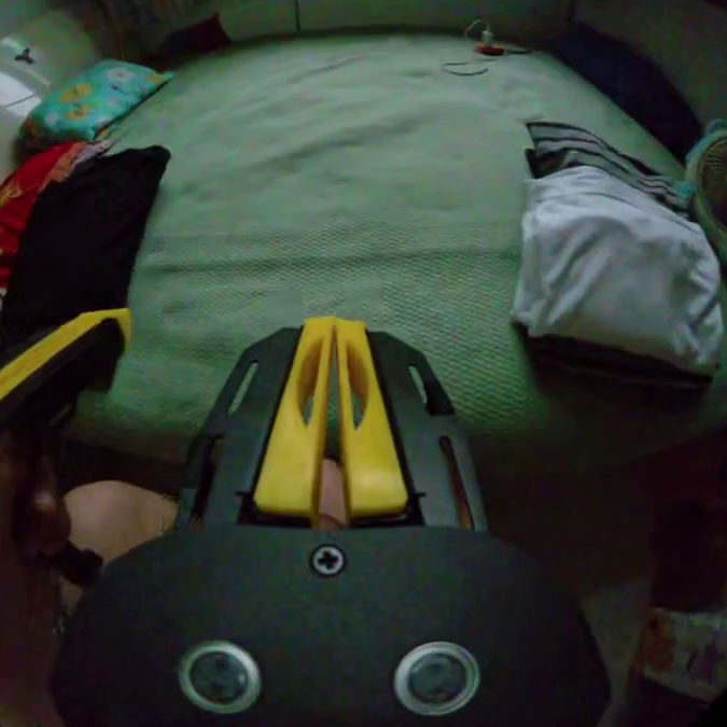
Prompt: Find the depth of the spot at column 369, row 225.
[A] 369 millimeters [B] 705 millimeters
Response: [A]

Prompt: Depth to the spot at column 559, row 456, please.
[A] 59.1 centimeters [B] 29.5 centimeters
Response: [B]

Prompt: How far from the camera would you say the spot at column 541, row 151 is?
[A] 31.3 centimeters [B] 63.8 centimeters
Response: [A]

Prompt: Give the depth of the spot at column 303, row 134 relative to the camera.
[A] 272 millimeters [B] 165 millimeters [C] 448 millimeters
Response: [C]

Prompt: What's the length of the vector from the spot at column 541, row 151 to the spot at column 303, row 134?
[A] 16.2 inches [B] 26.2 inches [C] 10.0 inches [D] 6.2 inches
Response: [A]

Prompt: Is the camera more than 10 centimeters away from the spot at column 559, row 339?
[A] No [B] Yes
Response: [B]

